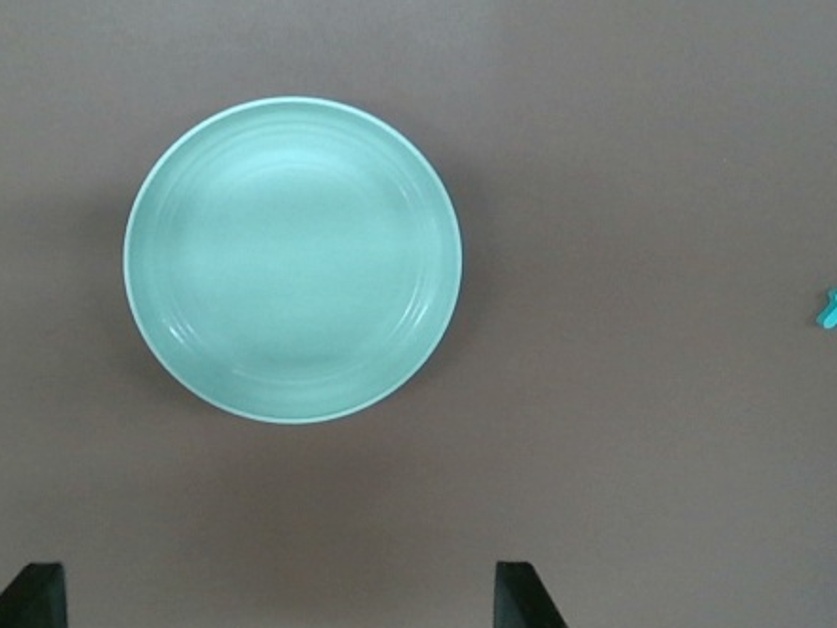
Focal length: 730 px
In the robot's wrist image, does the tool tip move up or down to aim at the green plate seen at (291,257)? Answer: In the camera picture, the jaws need to travel toward the green plate by going up.
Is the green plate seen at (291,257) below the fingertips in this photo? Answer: No.
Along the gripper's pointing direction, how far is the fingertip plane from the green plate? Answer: Projected onto the approach axis, the distance from the fingertips to the green plate comes to 29.2 centimetres.
